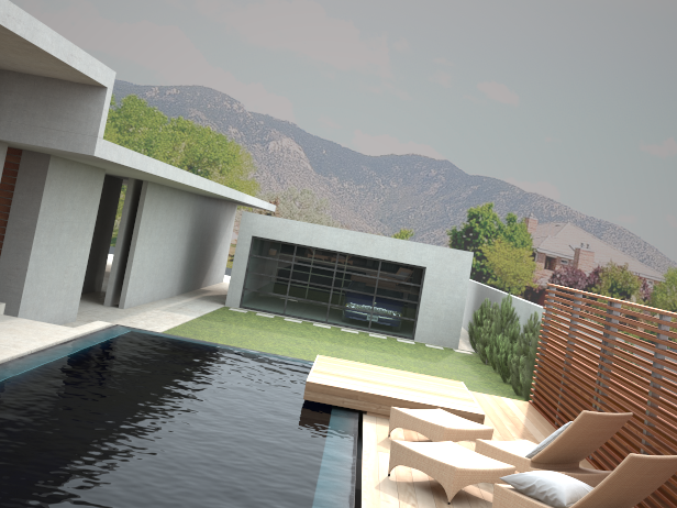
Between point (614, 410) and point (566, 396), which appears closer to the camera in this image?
point (614, 410)

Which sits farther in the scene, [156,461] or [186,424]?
[186,424]

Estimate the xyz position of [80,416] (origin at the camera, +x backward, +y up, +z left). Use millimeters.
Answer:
(-8486, -1374, 2206)

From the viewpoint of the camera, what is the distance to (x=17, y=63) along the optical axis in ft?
38.3

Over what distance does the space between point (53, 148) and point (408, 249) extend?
16.6m

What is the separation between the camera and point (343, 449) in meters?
9.12

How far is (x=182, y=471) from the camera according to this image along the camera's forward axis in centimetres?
736

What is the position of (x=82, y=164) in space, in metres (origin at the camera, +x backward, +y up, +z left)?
(-17.19, 1.59, 4.56)

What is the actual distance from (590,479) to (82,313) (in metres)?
13.7

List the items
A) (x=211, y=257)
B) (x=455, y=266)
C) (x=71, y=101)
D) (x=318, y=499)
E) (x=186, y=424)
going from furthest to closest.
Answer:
(x=211, y=257) > (x=455, y=266) > (x=71, y=101) > (x=186, y=424) > (x=318, y=499)

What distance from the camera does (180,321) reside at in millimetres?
22105

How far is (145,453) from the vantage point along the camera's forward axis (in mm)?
7657

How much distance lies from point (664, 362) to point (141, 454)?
449cm

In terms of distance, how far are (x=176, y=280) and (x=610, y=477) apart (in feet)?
74.0

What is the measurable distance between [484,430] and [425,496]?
202 cm

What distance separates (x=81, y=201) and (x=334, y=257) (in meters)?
11.9

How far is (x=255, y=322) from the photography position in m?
25.2

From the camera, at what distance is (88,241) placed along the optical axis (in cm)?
1854

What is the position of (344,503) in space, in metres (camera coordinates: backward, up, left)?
(-7.33, -1.79, -0.04)

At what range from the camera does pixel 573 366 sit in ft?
41.0

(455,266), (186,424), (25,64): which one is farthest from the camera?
(455,266)

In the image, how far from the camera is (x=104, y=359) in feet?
37.9

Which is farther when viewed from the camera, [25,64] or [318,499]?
[25,64]
